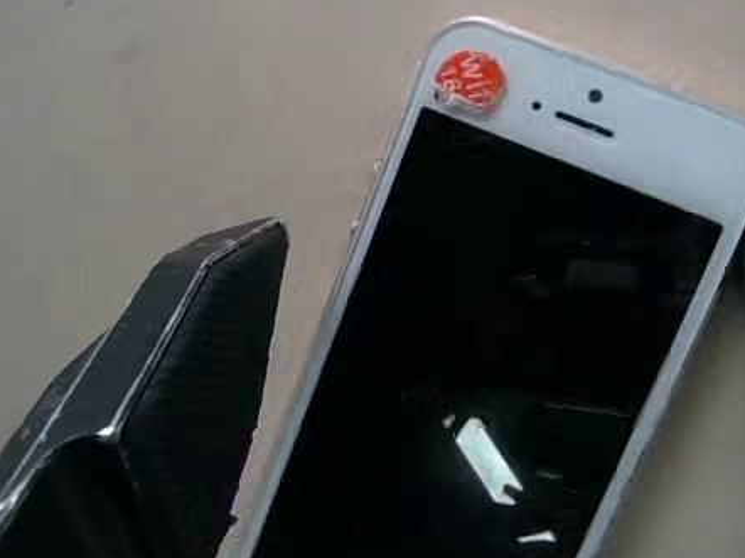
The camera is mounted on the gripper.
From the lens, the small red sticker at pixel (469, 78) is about 11 cm away.
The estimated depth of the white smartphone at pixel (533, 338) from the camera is 10 cm.
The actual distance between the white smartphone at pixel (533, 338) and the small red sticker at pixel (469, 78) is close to 4 cm.
